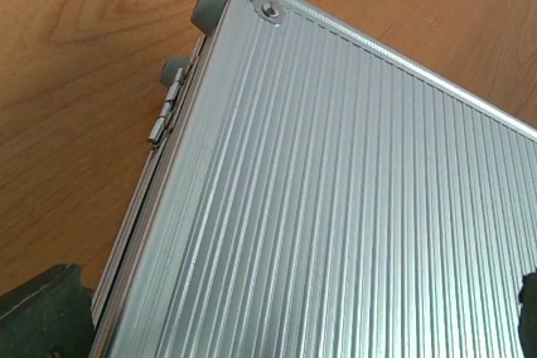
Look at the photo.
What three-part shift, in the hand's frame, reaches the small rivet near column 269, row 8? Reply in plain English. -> 1.2 cm left, 3.8 cm up and 8.5 cm forward to reach the small rivet near column 269, row 8.
